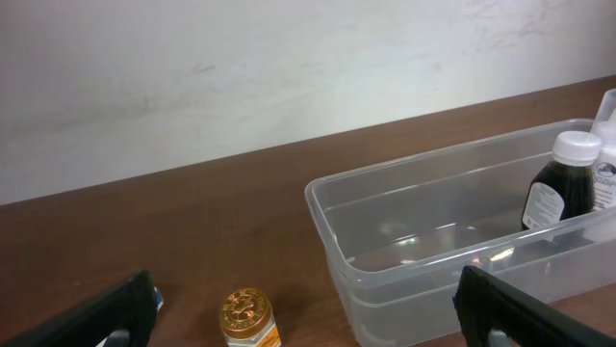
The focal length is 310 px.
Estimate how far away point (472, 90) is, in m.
0.673
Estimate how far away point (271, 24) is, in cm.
53.7
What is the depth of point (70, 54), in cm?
49.4
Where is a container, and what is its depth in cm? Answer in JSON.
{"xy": [416, 215], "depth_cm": 34.0}
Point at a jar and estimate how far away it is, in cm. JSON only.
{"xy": [246, 316], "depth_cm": 23.2}
